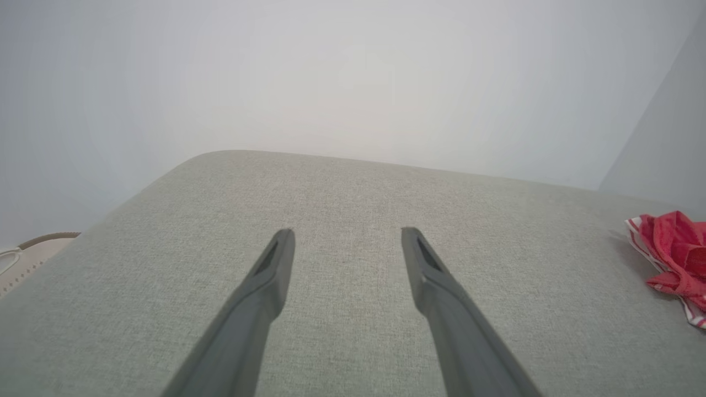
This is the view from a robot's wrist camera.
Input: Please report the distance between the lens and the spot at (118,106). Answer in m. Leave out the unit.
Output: 0.678
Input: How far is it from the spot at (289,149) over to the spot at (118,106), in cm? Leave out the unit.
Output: 45.6
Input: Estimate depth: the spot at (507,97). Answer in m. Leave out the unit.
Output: 0.634
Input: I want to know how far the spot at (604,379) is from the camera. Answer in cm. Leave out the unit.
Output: 19.7
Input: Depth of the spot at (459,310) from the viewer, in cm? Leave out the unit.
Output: 6.8
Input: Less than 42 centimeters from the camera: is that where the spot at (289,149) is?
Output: no
